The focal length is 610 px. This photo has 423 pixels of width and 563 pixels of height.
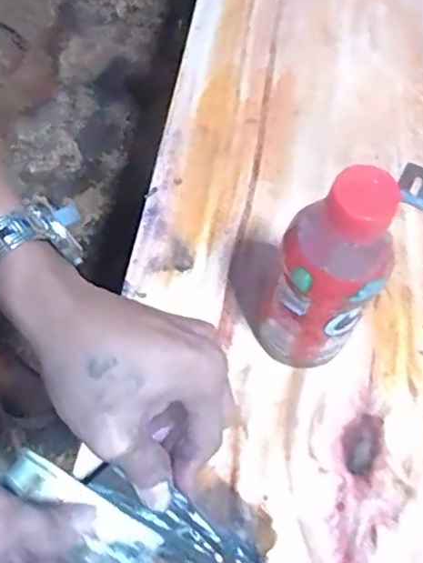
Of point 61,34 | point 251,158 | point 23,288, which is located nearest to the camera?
point 23,288

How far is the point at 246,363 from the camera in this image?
0.408 meters

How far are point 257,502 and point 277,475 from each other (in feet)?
0.065

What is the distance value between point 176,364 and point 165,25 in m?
1.529

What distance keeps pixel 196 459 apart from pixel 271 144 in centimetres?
25.1

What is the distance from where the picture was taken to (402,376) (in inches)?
16.13

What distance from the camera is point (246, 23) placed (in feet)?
1.722

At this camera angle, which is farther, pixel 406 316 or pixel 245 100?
pixel 245 100

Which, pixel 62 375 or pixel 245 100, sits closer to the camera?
pixel 62 375

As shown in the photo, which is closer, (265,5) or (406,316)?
(406,316)

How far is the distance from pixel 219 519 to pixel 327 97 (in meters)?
0.328

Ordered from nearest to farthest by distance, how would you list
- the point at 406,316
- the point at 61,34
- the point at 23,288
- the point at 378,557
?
1. the point at 23,288
2. the point at 378,557
3. the point at 406,316
4. the point at 61,34

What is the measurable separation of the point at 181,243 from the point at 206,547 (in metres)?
0.197

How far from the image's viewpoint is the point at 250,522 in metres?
0.370

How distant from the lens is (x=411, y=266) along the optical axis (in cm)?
44.0

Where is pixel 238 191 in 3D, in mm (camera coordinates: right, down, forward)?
(20, -68, 459)

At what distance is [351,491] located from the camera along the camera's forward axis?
1.244 ft

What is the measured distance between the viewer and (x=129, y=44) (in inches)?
64.75

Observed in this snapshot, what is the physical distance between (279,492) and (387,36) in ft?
1.282

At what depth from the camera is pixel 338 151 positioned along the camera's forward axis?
469 mm

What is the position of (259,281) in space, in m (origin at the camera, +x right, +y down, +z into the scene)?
(0.033, -0.001, 0.422)

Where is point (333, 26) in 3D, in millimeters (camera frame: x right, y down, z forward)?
(109, -228, 534)

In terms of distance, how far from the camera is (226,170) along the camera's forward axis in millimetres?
465
